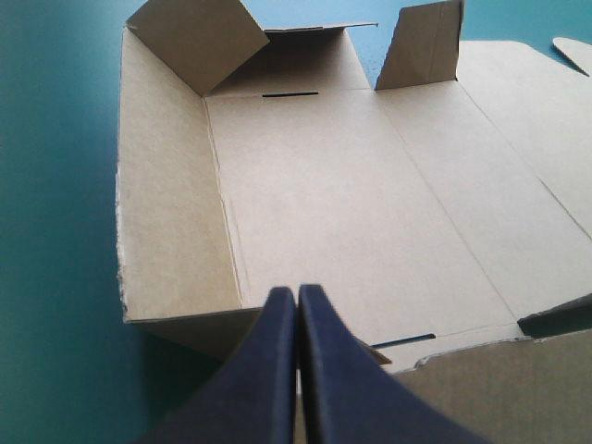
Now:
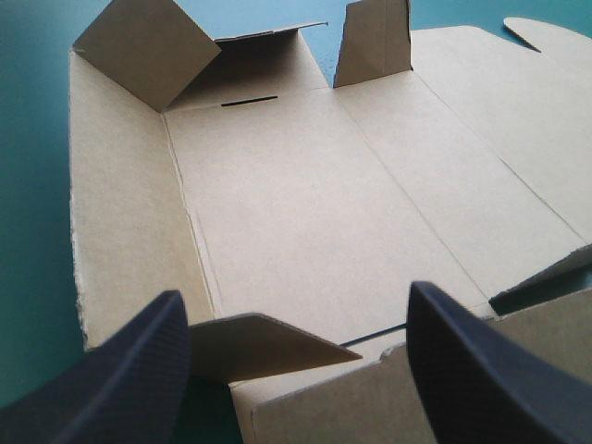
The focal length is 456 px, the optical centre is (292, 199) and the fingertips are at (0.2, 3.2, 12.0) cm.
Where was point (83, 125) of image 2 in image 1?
[132, 101]
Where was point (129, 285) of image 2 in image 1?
[166, 263]
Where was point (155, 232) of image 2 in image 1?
[192, 214]
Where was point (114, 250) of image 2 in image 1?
[154, 226]
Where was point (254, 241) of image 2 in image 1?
[285, 234]
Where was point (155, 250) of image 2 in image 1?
[191, 231]
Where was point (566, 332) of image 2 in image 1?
out of view
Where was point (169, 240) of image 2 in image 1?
[204, 223]
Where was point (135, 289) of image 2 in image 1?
[171, 267]
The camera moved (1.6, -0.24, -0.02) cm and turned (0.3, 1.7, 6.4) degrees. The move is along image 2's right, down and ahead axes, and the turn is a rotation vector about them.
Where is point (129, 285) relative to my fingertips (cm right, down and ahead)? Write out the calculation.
In image 1: (166, 263)
Lens distortion: small
With the camera's turn undone = (166, 263) rotated by (-0.3, -1.7, -6.4) degrees = (159, 281)
Parallax in x = 159 - 129 = 30 px
Pixels from centre = 159 - 292 = -133 px
Depth = (focal length * move right - pixels from centre * move ahead) / parallax = (456 * 1.6 - (-133) * (-0.02)) / 30 = (729.6 - 2.66) / 30 = 726.94 / 30 = 24.2 cm
Right of the camera ~ -8.5 cm
Down from the camera ~ 4.5 cm
Offset = (right, down, depth) - fingertips = (-8.5, 4.5, 24.2) - (0.2, 3.2, 12.0) = (-8.7, 1.3, 12.2) cm
Between the fingers? no
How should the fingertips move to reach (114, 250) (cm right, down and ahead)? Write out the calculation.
In image 1: (154, 226)
Lens distortion: small
With the camera's turn undone = (154, 226) rotated by (-0.3, -1.7, -6.4) degrees = (143, 245)
Parallax in x = 143 - 114 = 29 px
Pixels from centre = 143 - 292 = -149 px
Depth = (focal length * move right - pixels from centre * move ahead) / parallax = (456 * 1.6 - (-149) * (-0.02)) / 29 = (729.6 - 2.98) / 29 = 726.62 / 29 = 25.1 cm
Right of the camera = (x - centre x) * depth / focal length = (114 - 292) * 25.1 / 456 = -9.8 cm
Down from the camera = (y - centre y) * depth / focal length = (250 - 199) * 25.1 / 456 = 2.8 cm
Offset = (right, down, depth) - fingertips = (-9.8, 2.8, 25.1) - (0.2, 3.2, 12.0) = (-10.0, -0.4, 13.1) cm
Between the fingers? no
